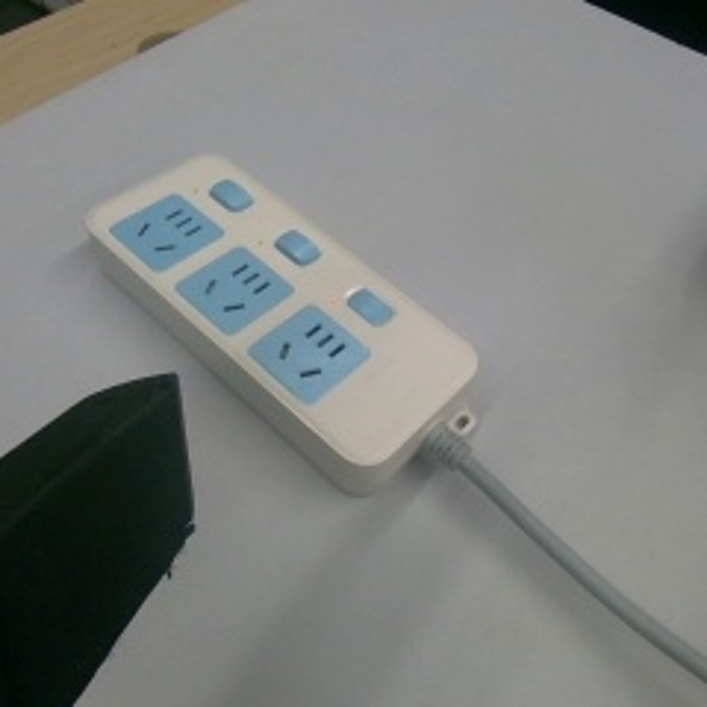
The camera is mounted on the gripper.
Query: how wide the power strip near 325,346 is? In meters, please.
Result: Looks like 0.074 m.
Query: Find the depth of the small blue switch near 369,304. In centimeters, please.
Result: The camera is 25.9 cm from the small blue switch near 369,304.
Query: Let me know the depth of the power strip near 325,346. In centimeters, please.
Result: 24.4 cm.
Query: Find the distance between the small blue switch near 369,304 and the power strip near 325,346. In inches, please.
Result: About 1.1 in.
